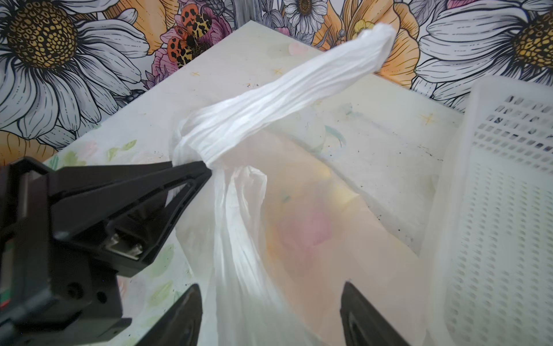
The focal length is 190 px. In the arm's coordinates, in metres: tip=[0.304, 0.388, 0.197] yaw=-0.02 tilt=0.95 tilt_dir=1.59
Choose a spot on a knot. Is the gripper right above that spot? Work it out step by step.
Knot: at (192, 140)
Going straight down, the gripper lands at: (277, 292)
Gap right in the picture ≈ -0.047 m
Gap up in the picture ≈ 0.081 m
Picture right, in the arm's axes = (cos(yaw), sin(yaw)) = (cos(-0.02), sin(-0.02)) = (1.000, -0.020)
Picture up, in the arm's axes = (-sin(yaw), cos(yaw)) = (0.020, 1.000)
Move = gap right × picture right + gap up × picture up = -0.047 × (1.000, -0.020) + 0.081 × (0.020, 1.000) = (-0.045, 0.082) m
Target = tip + move = (0.304, 0.388) + (-0.045, 0.082) = (0.259, 0.470) m
Distance to move = √((-0.045)² + 0.082²) = 0.094 m
Lined up (within 0.02 m)? 0.094 ≥ 0.02, so no
